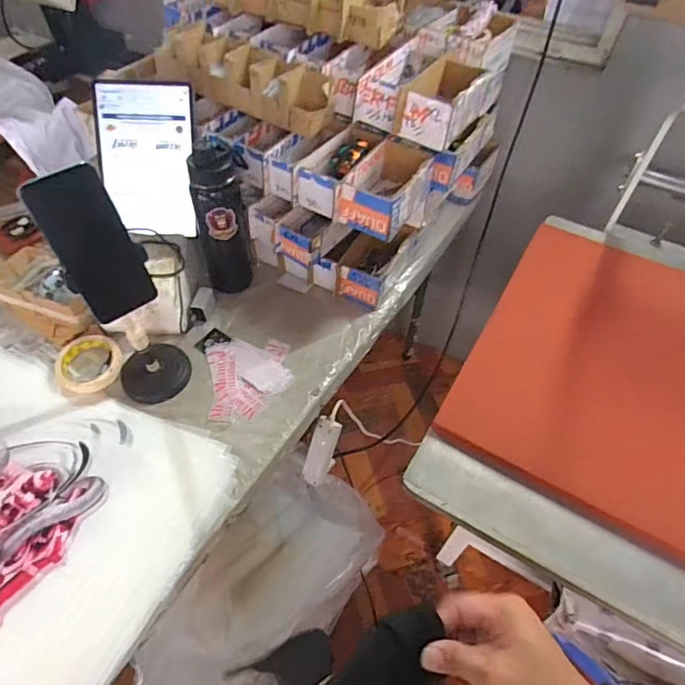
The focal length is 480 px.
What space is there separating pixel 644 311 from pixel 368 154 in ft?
1.562

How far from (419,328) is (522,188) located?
57.5 centimetres

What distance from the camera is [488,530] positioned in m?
0.542

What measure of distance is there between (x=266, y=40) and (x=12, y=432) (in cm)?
76.2

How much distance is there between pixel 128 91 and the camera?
2.588ft

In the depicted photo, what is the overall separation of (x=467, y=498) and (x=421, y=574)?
2.827ft

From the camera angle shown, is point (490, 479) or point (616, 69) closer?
point (490, 479)

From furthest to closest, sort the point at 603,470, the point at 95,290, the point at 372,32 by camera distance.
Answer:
the point at 372,32, the point at 603,470, the point at 95,290

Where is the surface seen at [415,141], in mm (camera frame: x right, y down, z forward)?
(120, -332, 798)

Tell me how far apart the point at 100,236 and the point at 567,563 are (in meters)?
0.618

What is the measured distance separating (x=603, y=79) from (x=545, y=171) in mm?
201

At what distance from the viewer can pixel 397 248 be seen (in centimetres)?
89.8

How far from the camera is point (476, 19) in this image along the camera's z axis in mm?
886

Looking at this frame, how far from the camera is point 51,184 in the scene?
473 mm

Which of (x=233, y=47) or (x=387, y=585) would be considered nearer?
(x=233, y=47)

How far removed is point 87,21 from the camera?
4.871 feet

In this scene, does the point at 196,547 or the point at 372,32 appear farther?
the point at 372,32

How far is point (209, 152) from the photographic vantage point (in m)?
0.721

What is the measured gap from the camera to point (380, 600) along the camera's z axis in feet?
4.238

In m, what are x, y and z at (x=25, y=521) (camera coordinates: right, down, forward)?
(-0.420, 0.237, 0.641)

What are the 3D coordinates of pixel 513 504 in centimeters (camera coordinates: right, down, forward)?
(19.6, 18.5, 55.3)

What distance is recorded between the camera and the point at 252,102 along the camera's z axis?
2.648 ft

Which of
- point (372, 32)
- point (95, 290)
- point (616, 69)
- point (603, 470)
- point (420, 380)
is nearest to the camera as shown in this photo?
point (95, 290)
